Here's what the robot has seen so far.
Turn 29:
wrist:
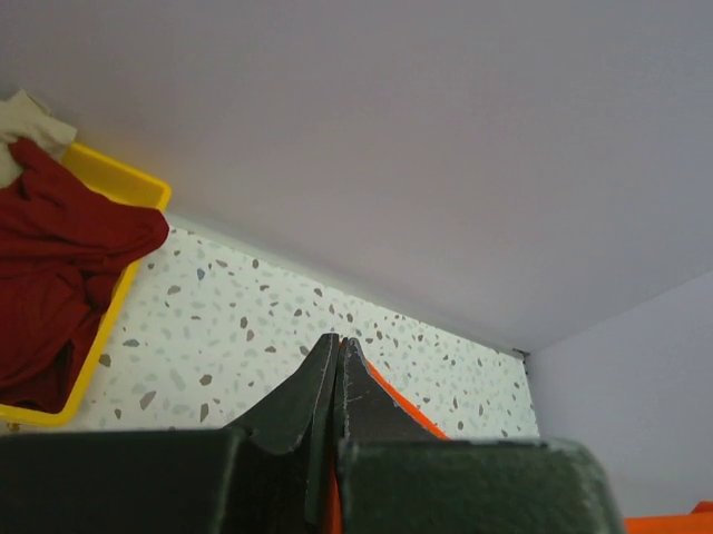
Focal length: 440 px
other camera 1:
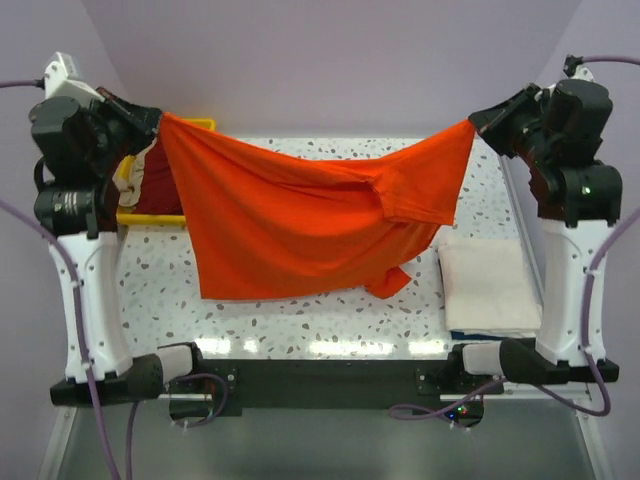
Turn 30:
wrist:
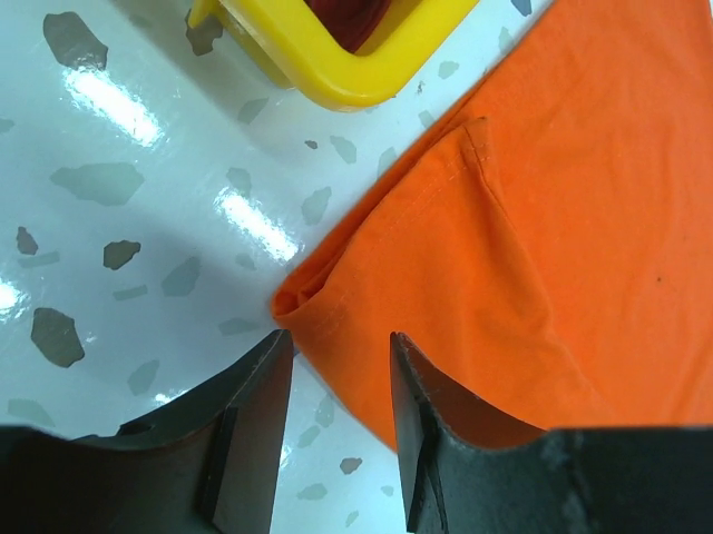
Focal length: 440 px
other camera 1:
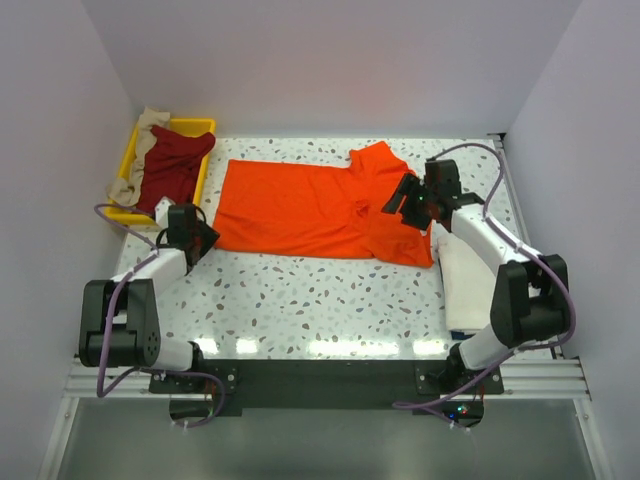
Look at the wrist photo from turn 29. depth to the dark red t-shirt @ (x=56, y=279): 51.6 cm
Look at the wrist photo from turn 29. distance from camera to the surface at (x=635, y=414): 88.5 cm
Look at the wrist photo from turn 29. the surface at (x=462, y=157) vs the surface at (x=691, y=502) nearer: the surface at (x=462, y=157)
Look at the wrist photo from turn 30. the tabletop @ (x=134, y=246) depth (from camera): 14.6 cm
